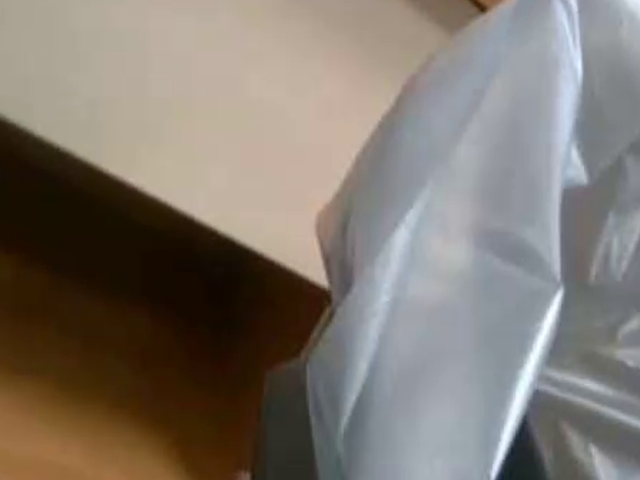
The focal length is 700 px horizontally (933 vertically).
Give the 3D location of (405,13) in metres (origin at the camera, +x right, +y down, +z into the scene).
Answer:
(0.040, -0.079, 0.339)

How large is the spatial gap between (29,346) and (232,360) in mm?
185

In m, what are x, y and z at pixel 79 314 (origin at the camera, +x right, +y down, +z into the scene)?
(-0.206, 0.048, 0.596)

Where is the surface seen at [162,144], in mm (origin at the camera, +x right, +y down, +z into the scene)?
(-78, -35, 352)

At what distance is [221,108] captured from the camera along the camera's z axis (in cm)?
34.8

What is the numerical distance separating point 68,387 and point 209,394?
0.436 feet

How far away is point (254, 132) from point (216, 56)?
3.6cm

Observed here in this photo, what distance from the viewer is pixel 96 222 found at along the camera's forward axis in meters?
0.681

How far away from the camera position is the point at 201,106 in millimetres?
346

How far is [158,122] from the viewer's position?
0.347m

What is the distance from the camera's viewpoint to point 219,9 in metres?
0.325

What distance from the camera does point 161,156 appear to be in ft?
1.167

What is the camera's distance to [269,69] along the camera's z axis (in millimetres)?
342

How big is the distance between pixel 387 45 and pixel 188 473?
33.6 centimetres

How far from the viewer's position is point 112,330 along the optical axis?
1.993 ft

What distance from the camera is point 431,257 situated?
4.57 inches
